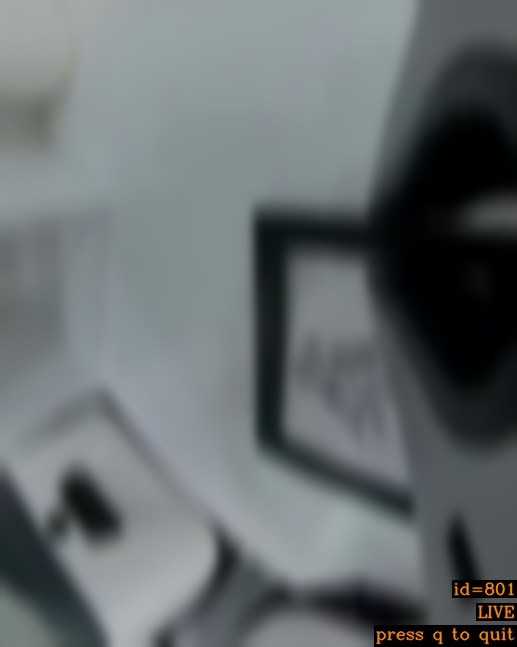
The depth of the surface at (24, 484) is 20.7 inches.
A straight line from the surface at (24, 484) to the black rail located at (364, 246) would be 31.0 inches long.
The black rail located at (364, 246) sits 4.6 inches from the camera.
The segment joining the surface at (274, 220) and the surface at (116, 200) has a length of 6.6 inches.
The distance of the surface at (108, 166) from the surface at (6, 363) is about 12.7 inches.
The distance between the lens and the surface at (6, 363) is 13.2 inches.
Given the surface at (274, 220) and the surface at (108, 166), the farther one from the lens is the surface at (108, 166).
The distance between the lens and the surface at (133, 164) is 7.4 inches.
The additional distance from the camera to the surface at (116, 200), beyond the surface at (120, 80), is 2.2 inches.
